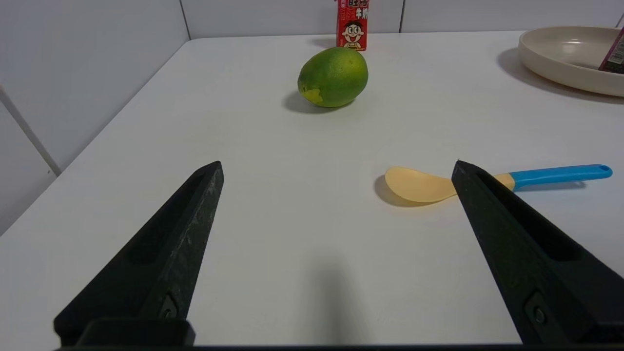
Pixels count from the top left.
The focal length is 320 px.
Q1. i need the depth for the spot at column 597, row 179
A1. 0.269 m.

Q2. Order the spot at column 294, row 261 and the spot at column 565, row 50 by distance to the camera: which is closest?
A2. The spot at column 294, row 261.

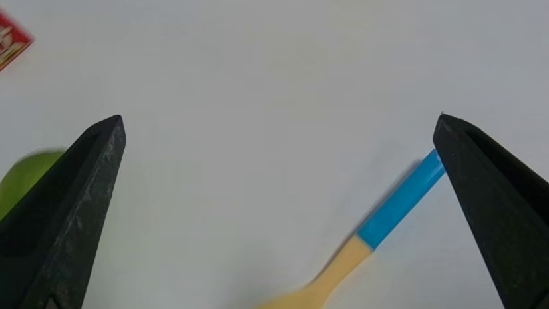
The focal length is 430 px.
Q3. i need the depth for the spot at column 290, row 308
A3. 0.261 m.

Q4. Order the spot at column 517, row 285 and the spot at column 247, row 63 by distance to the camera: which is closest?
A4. The spot at column 517, row 285.

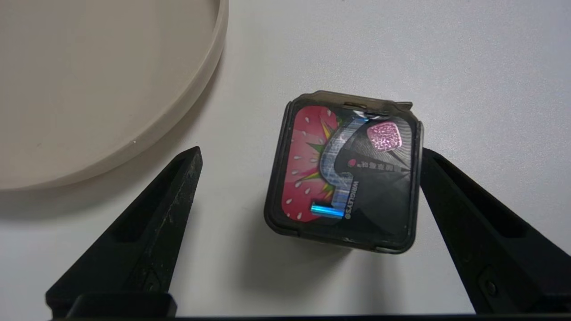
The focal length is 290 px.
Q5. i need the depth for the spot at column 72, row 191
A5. 0.176 m.

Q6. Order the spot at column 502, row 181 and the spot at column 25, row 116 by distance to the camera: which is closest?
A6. The spot at column 502, row 181.

